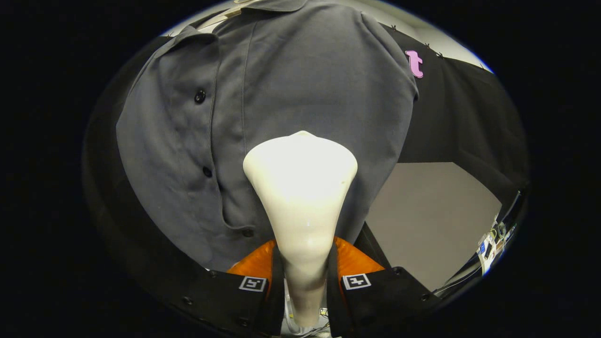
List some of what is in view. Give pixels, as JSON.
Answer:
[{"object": "garment steamer", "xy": [301, 188]}, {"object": "hanging grey shirt", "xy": [301, 84]}]

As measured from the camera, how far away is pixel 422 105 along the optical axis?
79.2 cm

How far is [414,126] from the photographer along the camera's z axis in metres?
0.89

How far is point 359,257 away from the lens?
0.317 ft

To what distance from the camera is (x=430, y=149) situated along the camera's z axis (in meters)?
1.01

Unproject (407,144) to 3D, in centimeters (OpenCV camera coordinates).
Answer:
(84.4, -22.4, 96.6)

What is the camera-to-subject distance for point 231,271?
0.08 m

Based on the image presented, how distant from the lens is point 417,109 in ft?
2.67

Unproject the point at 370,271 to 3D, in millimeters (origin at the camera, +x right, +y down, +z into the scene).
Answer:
(49, 84, 74)

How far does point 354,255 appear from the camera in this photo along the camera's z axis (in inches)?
3.95

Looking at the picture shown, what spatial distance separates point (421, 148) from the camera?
3.268ft
